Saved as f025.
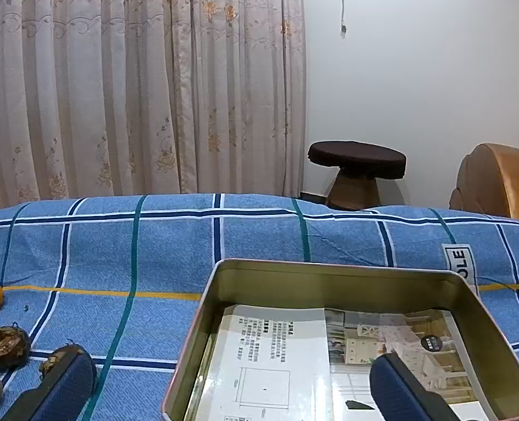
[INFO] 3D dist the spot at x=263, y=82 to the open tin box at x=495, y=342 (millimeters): 1975
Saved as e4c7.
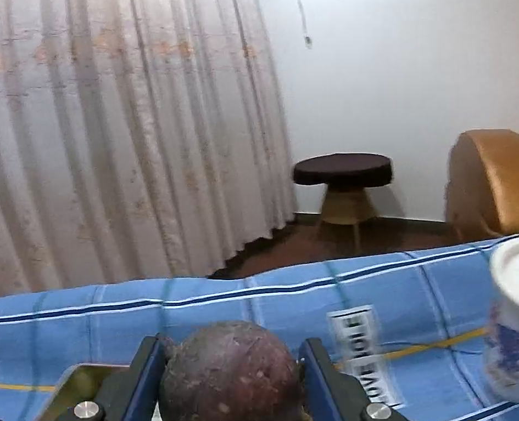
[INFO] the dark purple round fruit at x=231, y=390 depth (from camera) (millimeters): 88
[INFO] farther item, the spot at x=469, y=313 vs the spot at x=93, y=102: spot at x=93, y=102
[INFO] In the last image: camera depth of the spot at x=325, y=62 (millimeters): 2202
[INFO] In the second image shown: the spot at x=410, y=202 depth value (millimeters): 2262
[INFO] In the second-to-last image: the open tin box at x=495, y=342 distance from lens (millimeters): 170
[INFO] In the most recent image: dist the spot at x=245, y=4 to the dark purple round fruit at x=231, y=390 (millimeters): 2437
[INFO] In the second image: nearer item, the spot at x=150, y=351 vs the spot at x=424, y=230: spot at x=150, y=351
